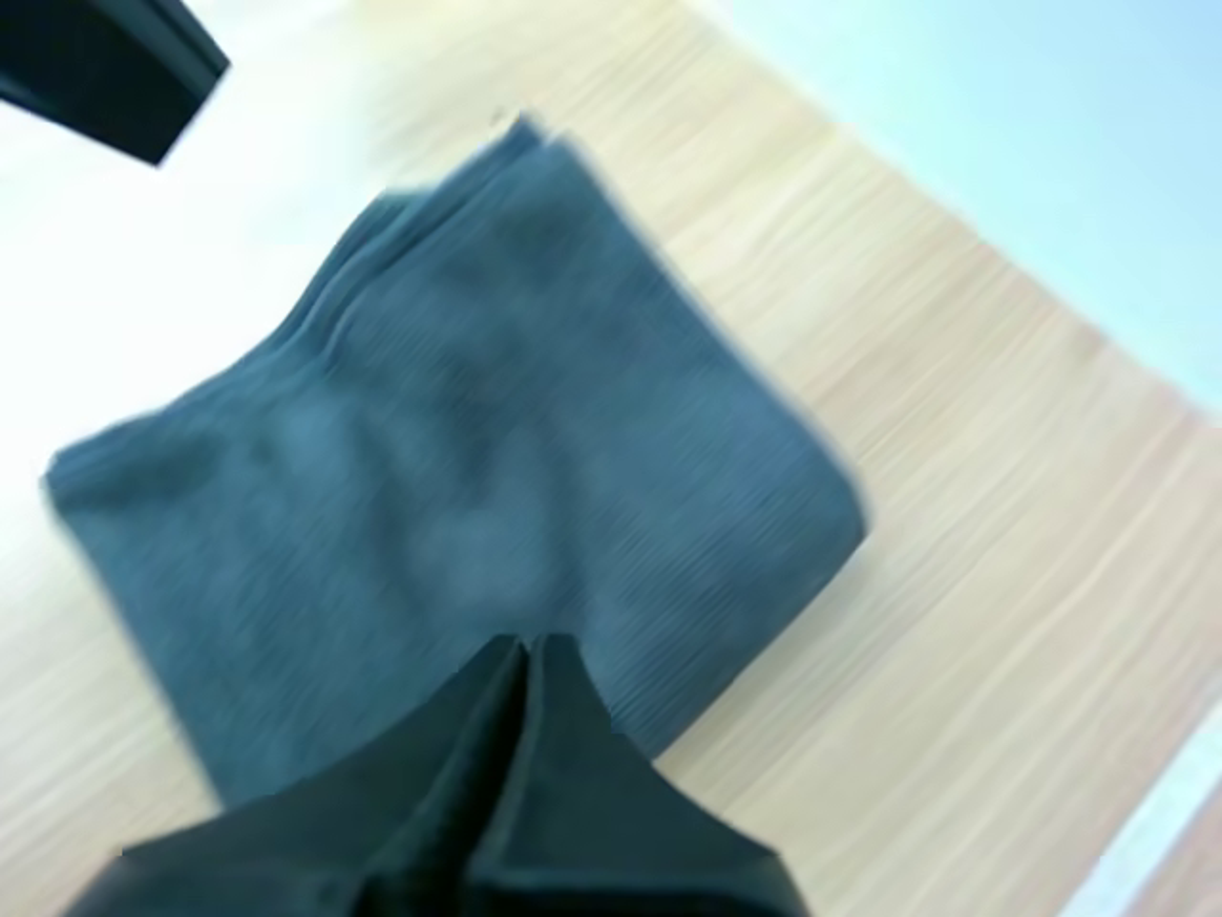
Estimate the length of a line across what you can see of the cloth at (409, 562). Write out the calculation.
Physical size ~ 20.1 cm
Edge pixels: (190, 738), (706, 325)
Size in the image = sqrt((706 - 190)**2 + (738 - 325)**2) = 661 px
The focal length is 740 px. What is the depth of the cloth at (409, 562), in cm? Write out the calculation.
Depth = focal length * physical size / size in the image = 740 * 20.1 / 661 = 22.5 cm
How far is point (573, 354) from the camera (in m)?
0.248
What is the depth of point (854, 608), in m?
0.238
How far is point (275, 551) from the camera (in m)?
0.222
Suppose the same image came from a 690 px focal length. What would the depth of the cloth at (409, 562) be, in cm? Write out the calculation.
Depth = focal length * physical size / size in the image = 690 * 20.1 / 661 = 21.0 cm
